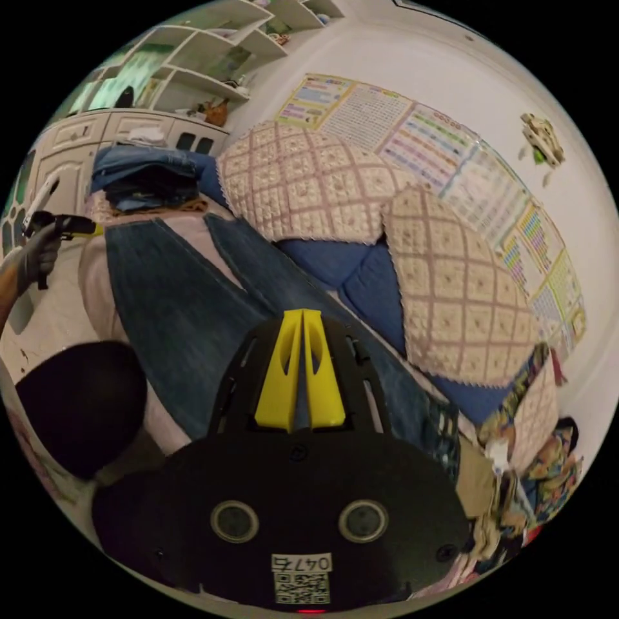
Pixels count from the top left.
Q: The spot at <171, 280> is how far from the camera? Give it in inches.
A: 17.3
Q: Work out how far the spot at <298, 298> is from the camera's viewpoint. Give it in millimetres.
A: 700
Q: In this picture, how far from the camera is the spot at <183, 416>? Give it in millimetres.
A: 259
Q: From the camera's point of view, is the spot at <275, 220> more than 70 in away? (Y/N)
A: N
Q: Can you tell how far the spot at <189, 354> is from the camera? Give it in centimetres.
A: 34.8
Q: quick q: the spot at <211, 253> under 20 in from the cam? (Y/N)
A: N
